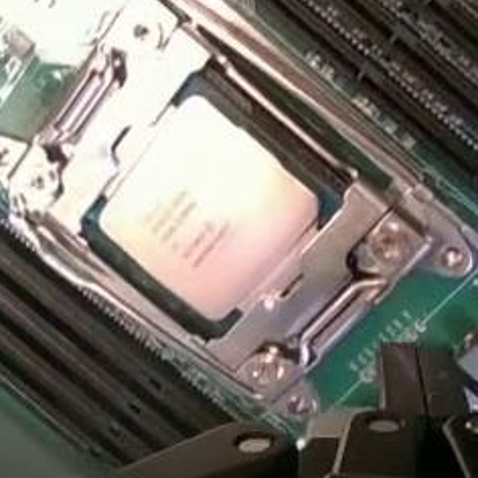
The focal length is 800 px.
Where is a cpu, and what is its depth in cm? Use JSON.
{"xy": [199, 203], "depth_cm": 17.6}
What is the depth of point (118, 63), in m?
0.175
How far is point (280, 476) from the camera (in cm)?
10.3
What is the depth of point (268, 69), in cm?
16.7
